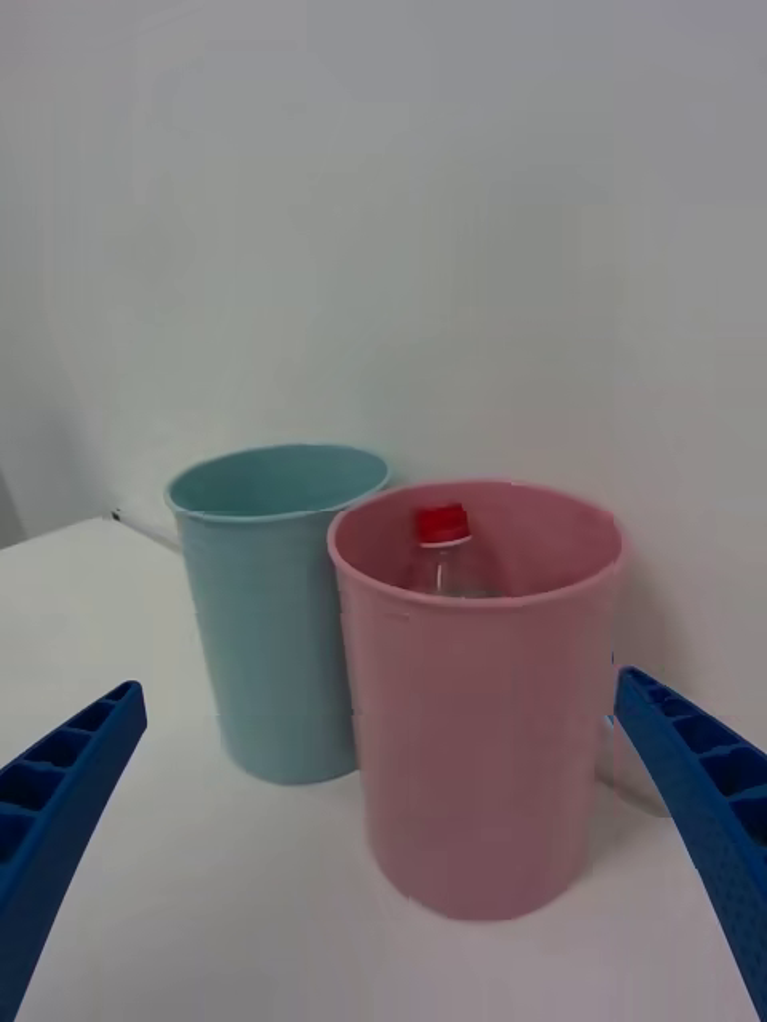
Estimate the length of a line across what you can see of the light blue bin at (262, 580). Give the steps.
Real size ≈ 26.0 cm
Edge pixels: (245, 769), (282, 445)
Apparent size = √((282 - 245)² + (769 - 445)²) = 326 px
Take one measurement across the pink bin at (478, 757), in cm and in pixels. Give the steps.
Real size ≈ 26.6 cm
Edge pixels: (476, 481), (476, 919)
Apparent size = 919 - 481 = 438 px
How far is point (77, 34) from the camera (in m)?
0.648
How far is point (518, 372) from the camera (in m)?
0.411
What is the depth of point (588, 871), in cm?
39.7
